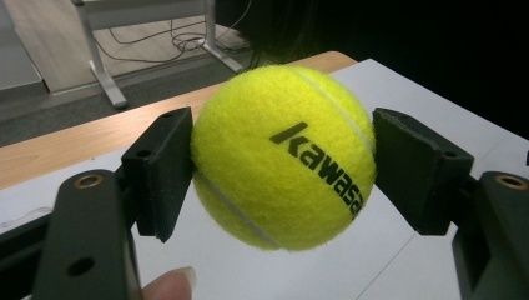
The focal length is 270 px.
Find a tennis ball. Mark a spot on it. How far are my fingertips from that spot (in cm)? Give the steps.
Where the fingertips would meet: pixel (276, 138), depth ≈ 10.8 cm
Tennis ball: pixel (283, 134), depth ≈ 6.7 cm
Ahead = object depth - fingertip depth = 6.7 - 10.8 = -4.1 cm
Right of the fingertips ≈ 0.0 cm
Down from the fingertips ≈ 0.1 cm
Distance = √(ahead² + right² + down²) = √((-4.1)² + 0.0² + 0.1²) = 4.1 cm
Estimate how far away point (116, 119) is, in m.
0.417
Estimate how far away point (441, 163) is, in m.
0.072
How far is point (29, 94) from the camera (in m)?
1.432
